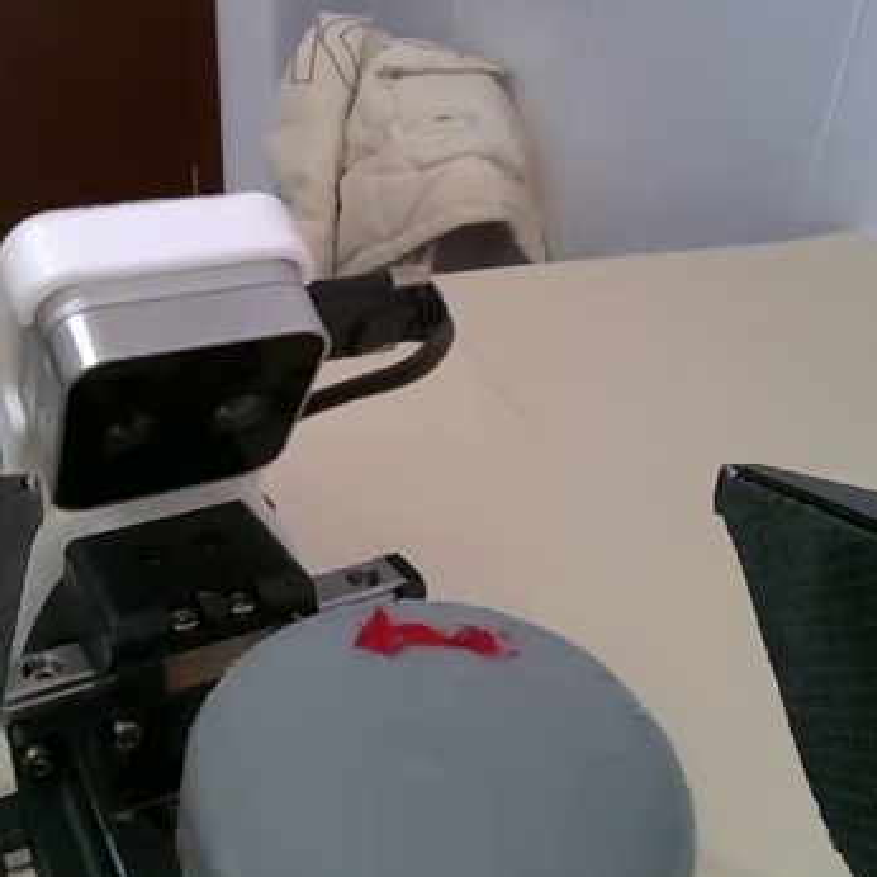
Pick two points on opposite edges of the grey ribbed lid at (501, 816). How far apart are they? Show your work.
True size ≈ 4.3 cm
Endpoints: (181, 816), (690, 816)
Apparent size = 690 - 181 = 509 px
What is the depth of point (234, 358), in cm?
14.8
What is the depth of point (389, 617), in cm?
9.7
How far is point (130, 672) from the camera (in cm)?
15.9
